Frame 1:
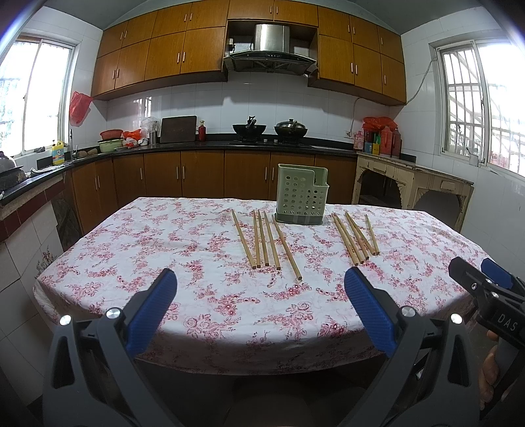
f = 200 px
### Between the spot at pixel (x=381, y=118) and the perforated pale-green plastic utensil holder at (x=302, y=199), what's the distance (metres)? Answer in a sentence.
They're about 2.21 metres apart.

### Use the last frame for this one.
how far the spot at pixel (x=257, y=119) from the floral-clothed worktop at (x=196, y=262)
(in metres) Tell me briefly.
Best guess: 2.01 metres.

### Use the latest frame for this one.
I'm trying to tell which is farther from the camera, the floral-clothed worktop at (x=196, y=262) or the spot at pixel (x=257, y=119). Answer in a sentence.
It's the spot at pixel (x=257, y=119).

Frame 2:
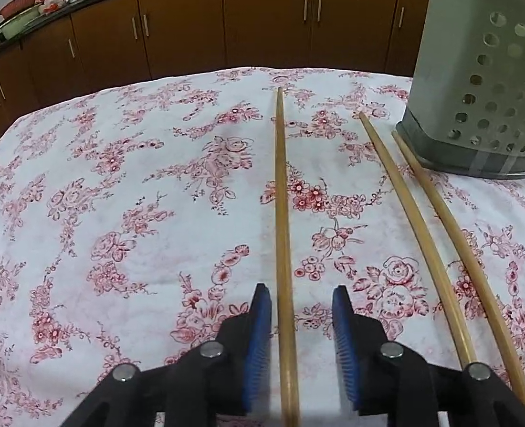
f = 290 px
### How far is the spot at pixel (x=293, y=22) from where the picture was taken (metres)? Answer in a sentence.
The spot at pixel (x=293, y=22) sits about 1.08 metres away.

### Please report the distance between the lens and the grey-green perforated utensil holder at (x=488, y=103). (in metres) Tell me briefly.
Approximately 0.14 metres.

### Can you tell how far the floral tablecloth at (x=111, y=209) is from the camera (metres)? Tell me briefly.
About 0.17 metres from the camera.

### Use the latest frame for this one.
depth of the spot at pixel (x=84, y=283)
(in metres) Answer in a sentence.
I'd estimate 0.14 metres.

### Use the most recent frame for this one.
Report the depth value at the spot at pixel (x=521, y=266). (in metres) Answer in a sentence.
I'd say 0.13 metres.

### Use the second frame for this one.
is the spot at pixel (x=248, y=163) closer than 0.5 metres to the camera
yes

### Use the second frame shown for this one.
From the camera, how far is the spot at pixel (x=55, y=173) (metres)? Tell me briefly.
0.21 metres.

